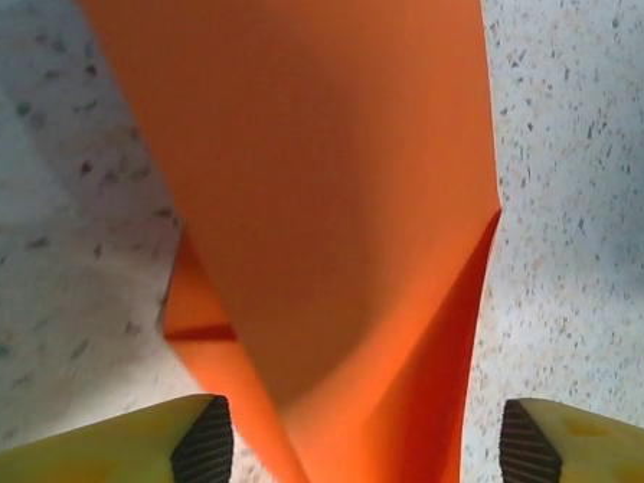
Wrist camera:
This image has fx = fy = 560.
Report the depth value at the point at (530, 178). I'd estimate 6.5 inches.
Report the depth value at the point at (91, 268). I'd estimate 3.8 inches.
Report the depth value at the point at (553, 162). I'd estimate 6.8 inches.
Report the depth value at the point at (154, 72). I'd estimate 3.7 inches.
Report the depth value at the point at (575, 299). I'd estimate 7.8 inches.
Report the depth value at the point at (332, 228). I'd estimate 4.8 inches.
